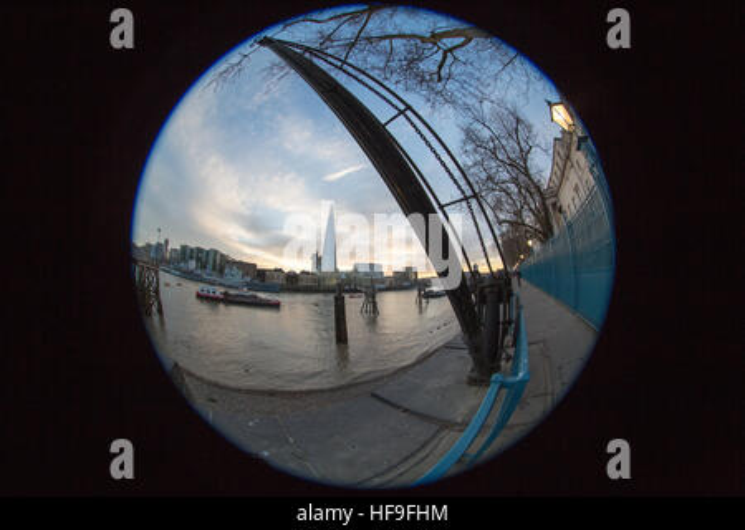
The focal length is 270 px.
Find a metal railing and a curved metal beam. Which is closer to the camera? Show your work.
Metal railing: pixel (487, 406), depth ≈ 194.2 cm
Curved metal beam: pixel (389, 176), depth ≈ 307.2 cm
Compare the depths: 194.2 < 307.2
Closer: metal railing
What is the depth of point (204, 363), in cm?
243.5
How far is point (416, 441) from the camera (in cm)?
221.0
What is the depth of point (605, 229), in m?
2.40
